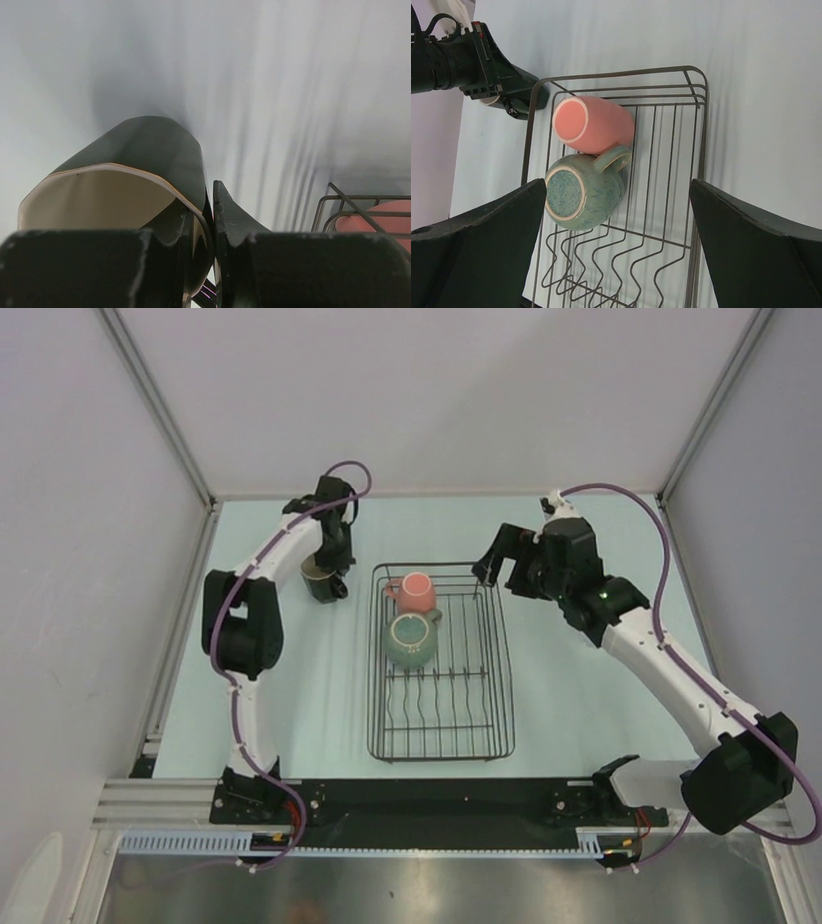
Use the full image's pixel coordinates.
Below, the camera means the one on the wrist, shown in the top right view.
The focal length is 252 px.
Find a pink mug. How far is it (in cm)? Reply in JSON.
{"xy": [594, 124], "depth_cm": 30.0}
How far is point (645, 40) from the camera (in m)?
0.401
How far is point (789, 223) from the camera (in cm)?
8.3
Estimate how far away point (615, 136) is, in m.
0.331
